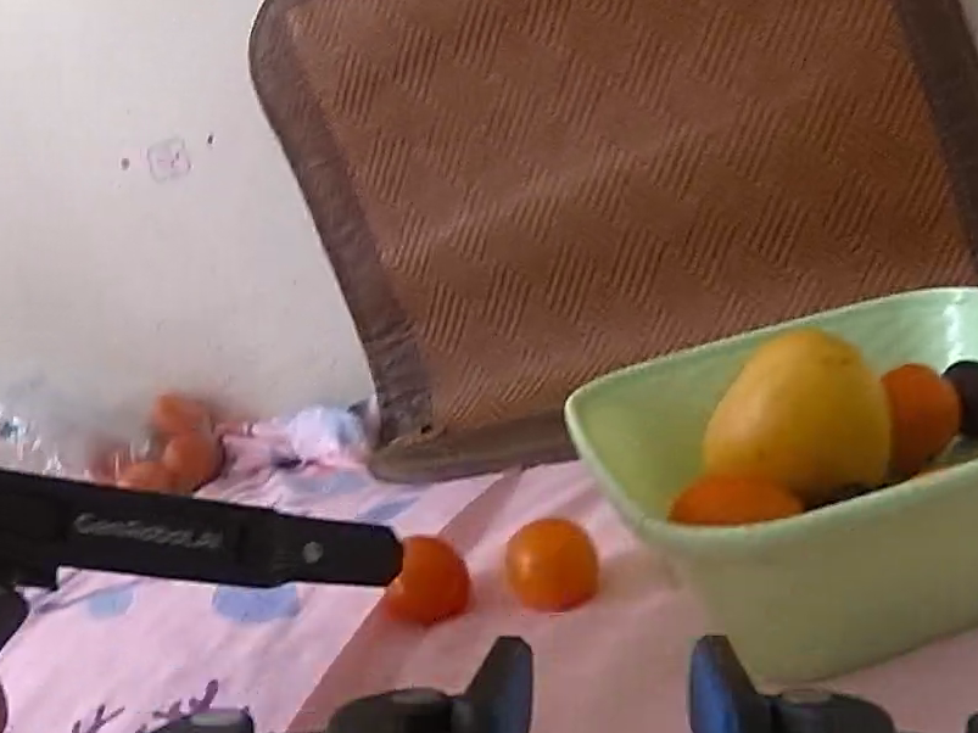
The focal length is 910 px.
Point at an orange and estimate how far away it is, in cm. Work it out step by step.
Location: (549, 560)
Edges: (552, 518), (552, 611)
Size in the image = 611 - 518 = 93 px
Real size: about 3.0 cm
Distance = focal length * real size / size in the image = 910 * 3.0 / 93 = 29.4 cm
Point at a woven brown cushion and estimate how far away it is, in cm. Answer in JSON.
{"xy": [650, 82], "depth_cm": 45.1}
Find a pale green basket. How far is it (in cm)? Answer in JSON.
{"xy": [826, 593], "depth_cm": 20.2}
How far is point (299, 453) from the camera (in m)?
0.556
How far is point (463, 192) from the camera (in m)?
0.499
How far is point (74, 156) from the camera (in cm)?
55.4
